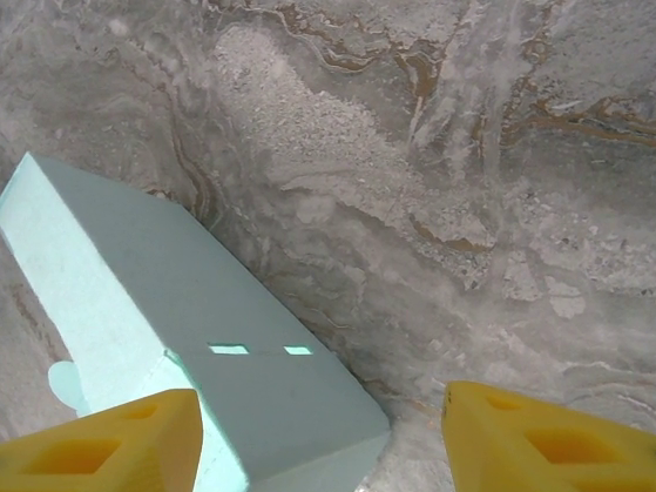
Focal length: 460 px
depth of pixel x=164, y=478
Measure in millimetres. 75 millimetres
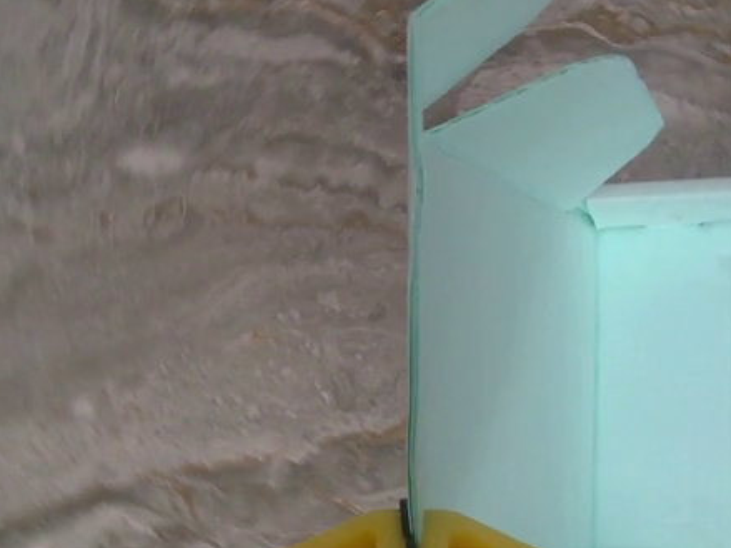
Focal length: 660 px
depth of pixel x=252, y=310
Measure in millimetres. 277 millimetres
